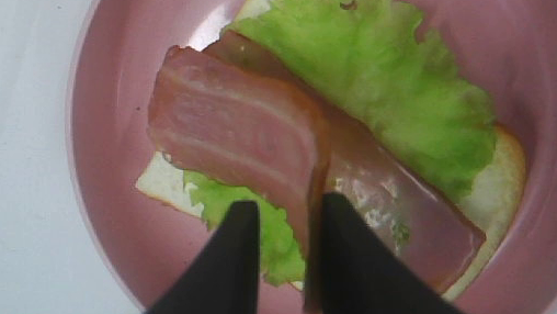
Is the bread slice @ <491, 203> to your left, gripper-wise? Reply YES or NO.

NO.

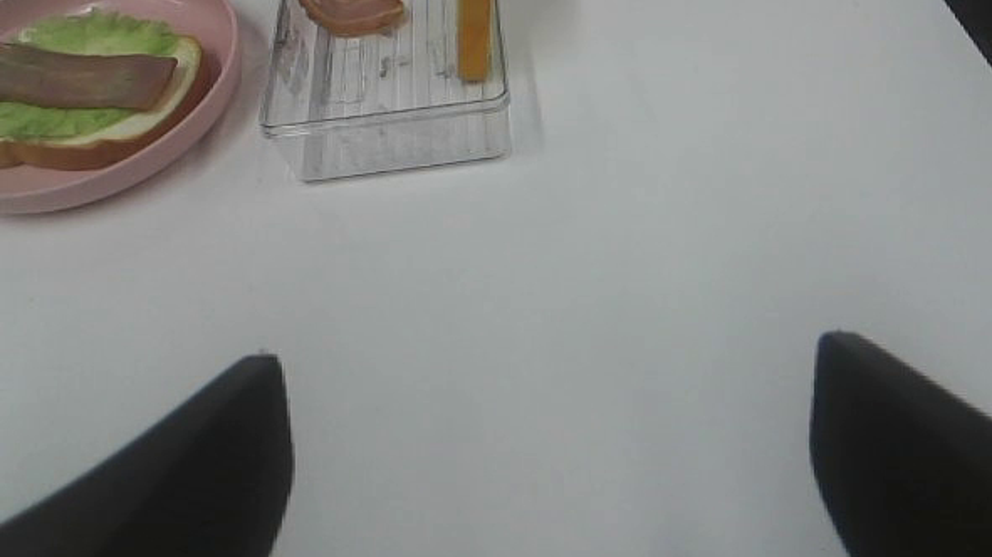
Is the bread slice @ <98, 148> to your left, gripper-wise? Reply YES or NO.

YES.

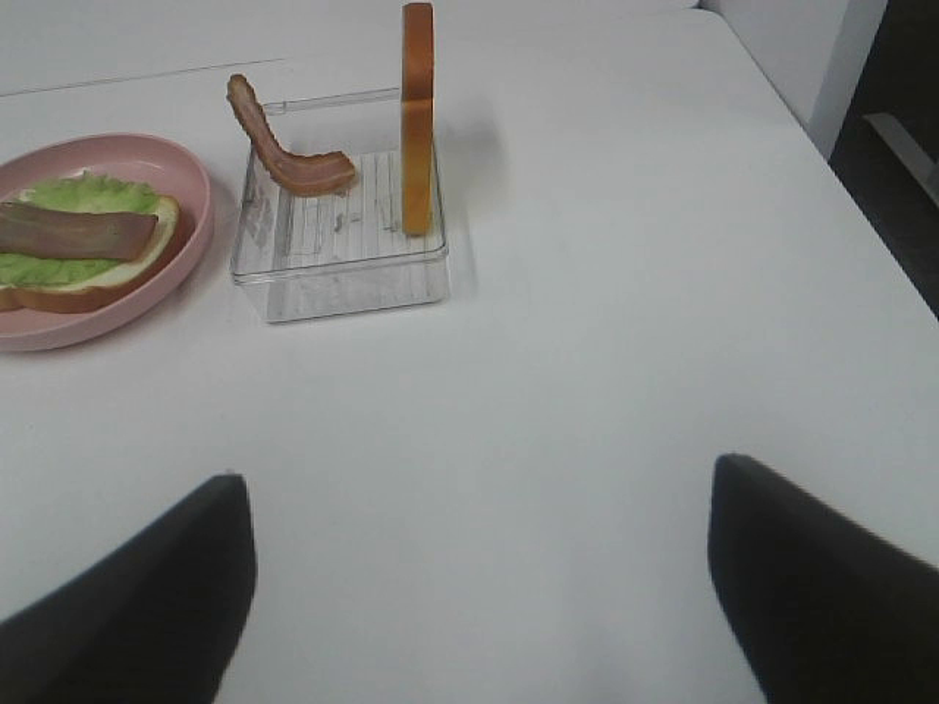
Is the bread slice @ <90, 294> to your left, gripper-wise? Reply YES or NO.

YES.

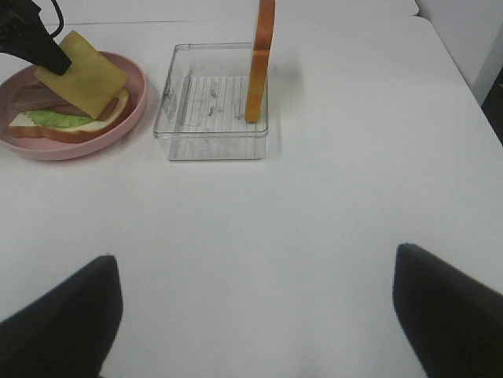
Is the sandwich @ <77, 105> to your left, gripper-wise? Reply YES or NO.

YES.

